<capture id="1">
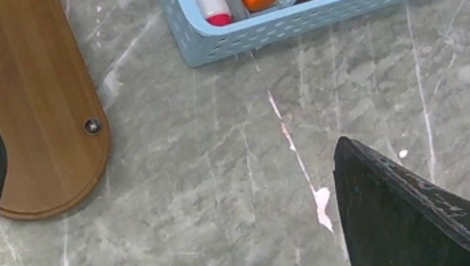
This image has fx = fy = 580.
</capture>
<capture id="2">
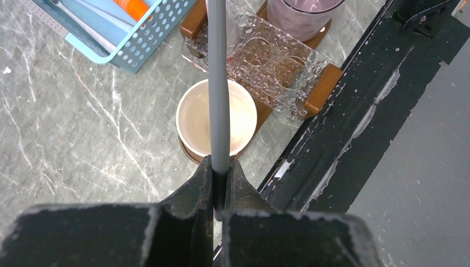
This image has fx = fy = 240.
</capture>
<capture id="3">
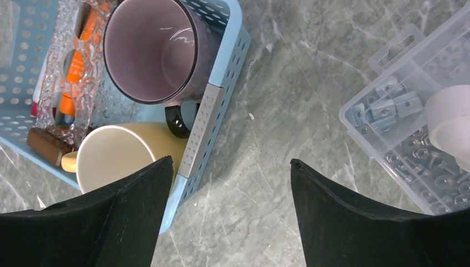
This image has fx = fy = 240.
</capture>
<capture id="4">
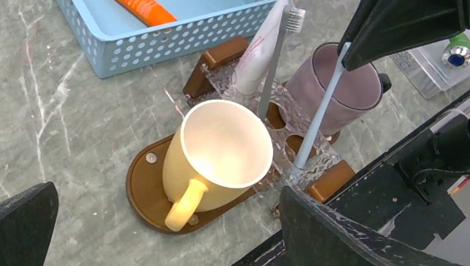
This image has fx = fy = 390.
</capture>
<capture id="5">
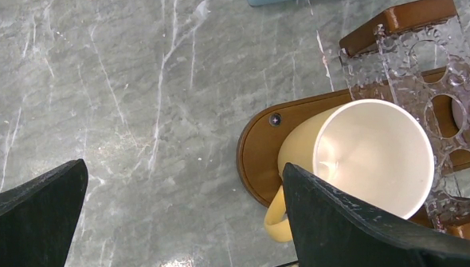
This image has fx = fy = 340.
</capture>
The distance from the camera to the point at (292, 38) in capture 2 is 11.3 in.
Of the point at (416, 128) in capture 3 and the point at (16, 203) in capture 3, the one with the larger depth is the point at (16, 203) in capture 3.
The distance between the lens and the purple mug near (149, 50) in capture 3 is 9.6 in.
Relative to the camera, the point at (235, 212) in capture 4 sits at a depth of 17.2 in.
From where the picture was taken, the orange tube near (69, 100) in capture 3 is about 9.8 in away.
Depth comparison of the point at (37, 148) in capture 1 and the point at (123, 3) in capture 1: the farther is the point at (123, 3) in capture 1.
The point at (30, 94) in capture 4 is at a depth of 15.8 in.
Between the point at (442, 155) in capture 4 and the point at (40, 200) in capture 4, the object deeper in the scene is the point at (442, 155) in capture 4.
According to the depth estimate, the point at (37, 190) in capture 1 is 14.2 in from the camera.
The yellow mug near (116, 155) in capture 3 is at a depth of 8.6 in.
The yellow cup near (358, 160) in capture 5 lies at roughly 11.8 in from the camera.
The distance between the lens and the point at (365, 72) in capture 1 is 18.9 in.
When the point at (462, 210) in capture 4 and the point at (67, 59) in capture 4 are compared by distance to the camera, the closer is the point at (67, 59) in capture 4.
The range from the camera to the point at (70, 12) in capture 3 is 9.3 in.
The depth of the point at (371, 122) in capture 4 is 23.6 in.
